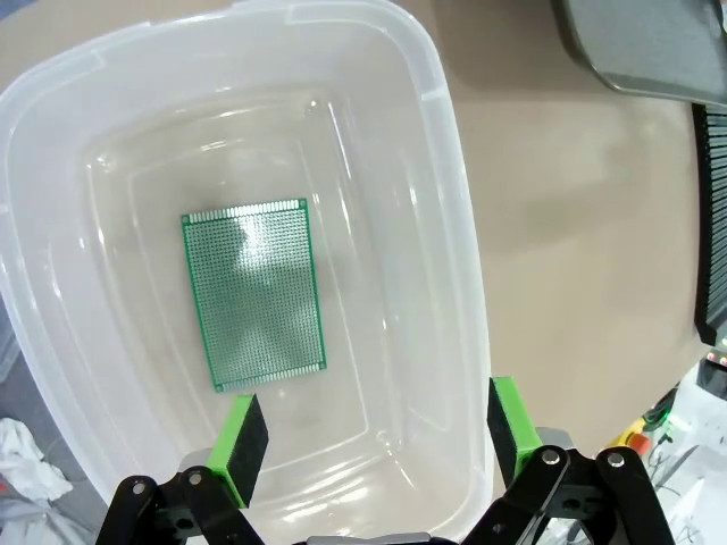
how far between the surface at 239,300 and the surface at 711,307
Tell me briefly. About 67.0 cm.
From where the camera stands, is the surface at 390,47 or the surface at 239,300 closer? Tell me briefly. Looks like the surface at 390,47.
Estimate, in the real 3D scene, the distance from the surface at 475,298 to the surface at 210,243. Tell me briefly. Close to 16.5 cm.
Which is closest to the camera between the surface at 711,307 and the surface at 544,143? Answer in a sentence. The surface at 544,143 is nearer the lens.
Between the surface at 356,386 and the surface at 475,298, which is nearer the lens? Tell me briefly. Should be the surface at 475,298.
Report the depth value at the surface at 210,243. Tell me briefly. Roughly 25.0 cm.
